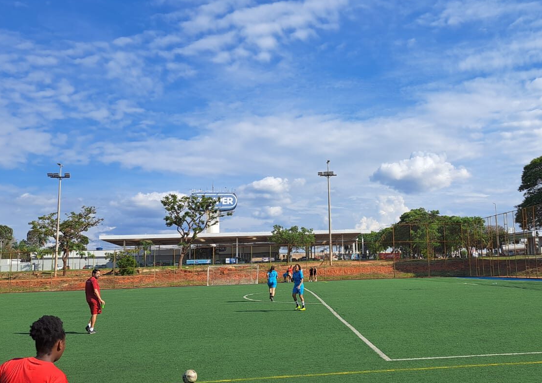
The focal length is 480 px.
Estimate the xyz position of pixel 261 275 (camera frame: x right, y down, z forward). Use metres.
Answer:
(-0.90, 8.39, 48.08)

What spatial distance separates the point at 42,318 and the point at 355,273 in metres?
49.2

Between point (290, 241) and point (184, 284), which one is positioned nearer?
point (184, 284)

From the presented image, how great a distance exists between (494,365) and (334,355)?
3030mm

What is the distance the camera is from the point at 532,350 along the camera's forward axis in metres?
9.83

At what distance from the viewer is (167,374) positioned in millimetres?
8629

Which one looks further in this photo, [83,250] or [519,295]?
[83,250]

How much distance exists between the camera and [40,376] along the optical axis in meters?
3.42

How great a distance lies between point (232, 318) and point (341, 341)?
572 centimetres

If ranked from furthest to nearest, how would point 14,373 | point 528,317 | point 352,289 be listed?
point 352,289 > point 528,317 > point 14,373

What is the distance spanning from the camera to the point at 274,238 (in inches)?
2907

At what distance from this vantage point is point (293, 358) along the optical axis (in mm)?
9735

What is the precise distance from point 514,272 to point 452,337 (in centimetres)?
3580

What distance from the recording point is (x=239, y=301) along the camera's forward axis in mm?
23192

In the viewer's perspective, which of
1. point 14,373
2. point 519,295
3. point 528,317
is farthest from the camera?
point 519,295

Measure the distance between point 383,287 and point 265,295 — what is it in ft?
29.8

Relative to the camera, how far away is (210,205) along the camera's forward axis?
204 feet

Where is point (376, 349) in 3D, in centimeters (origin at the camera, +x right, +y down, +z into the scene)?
(227, 342, 1033)

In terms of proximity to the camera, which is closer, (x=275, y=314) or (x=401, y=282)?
(x=275, y=314)

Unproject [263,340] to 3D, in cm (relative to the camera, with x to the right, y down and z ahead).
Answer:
(-18, 366, 1174)

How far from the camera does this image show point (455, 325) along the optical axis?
1332 cm

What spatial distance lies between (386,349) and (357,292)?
17.2 m

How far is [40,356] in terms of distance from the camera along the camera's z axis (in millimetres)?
3615
